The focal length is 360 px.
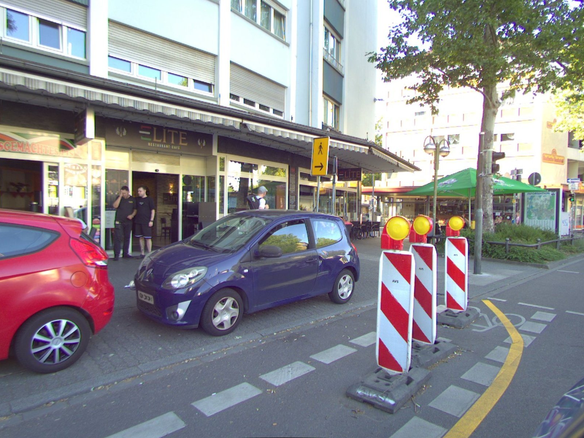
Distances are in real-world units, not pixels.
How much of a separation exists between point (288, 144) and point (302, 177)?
249cm

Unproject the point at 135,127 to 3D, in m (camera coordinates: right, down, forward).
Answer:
(-4.03, -2.27, 9.22)

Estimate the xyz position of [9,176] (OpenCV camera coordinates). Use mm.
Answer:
(-9464, -1378, 11927)

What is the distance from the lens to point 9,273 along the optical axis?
303 cm

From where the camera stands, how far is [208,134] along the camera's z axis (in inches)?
419

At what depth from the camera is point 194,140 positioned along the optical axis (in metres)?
10.3

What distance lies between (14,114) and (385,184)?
29.3m

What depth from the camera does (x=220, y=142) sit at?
1092cm

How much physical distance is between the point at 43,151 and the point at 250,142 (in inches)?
231

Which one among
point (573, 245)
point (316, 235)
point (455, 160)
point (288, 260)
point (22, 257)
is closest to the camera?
point (22, 257)

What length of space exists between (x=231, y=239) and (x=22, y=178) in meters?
11.5

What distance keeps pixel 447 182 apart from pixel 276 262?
12571 millimetres

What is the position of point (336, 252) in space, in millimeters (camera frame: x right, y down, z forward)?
(702, 505, 5791)

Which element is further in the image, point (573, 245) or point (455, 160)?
point (455, 160)

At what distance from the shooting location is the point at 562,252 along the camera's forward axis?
1128 centimetres

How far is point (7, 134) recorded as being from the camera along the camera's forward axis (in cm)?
748

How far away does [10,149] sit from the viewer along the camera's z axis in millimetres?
7534

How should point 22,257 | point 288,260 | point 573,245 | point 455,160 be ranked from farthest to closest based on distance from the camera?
point 455,160
point 573,245
point 288,260
point 22,257

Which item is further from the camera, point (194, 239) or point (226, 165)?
point (226, 165)

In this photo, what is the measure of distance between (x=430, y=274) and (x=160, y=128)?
7.81 meters

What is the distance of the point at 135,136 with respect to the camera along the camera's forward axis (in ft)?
30.3

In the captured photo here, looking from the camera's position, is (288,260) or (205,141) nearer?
(288,260)

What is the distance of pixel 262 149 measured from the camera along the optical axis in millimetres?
12418
